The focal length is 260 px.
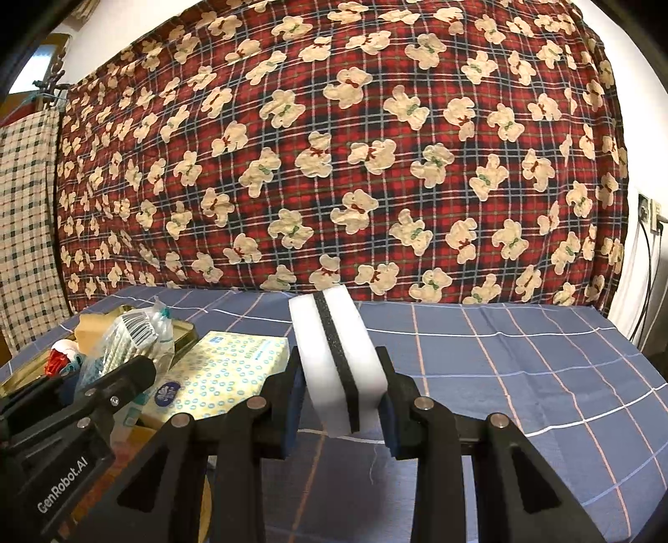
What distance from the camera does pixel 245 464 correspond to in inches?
2.03

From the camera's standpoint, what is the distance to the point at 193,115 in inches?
13.63

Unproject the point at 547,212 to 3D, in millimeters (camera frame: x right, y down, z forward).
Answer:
(379, -134, 330)

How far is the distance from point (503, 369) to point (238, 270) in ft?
1.51

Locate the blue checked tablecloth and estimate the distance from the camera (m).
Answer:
[521, 367], 0.243 m

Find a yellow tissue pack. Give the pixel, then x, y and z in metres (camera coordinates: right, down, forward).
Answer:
[221, 375], at (-0.090, 0.069, 0.177)

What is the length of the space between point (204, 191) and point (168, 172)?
10.9cm

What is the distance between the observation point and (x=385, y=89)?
30.4 centimetres

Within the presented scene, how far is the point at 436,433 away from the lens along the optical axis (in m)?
0.06

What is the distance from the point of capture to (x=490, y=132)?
1.028ft

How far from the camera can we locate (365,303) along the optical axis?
0.43m

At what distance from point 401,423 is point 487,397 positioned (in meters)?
0.20

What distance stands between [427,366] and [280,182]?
0.34m

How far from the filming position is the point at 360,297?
461 mm

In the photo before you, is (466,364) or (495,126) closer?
(466,364)

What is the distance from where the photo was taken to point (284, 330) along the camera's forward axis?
13.91 inches

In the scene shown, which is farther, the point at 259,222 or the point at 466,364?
the point at 259,222

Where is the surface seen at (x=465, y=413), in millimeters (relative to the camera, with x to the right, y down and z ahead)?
(120, 117, 197)

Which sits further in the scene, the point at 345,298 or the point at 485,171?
the point at 485,171
